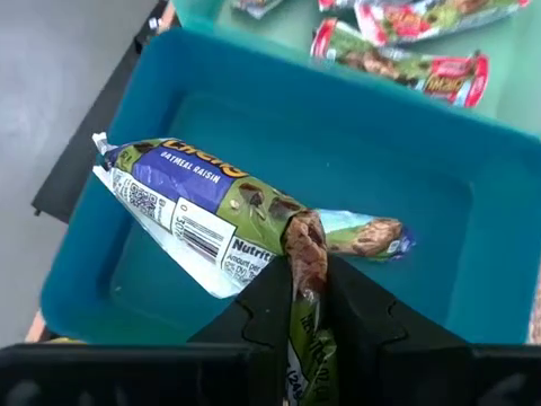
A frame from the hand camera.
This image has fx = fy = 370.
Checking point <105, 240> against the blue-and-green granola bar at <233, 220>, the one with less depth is the blue-and-green granola bar at <233, 220>.
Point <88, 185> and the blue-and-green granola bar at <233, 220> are thirteen centimetres apart.
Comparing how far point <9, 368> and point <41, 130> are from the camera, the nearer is point <9, 368>.
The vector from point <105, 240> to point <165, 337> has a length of seven centimetres.
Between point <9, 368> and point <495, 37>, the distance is thirty-six centimetres.
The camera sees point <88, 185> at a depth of twenty-one centimetres.
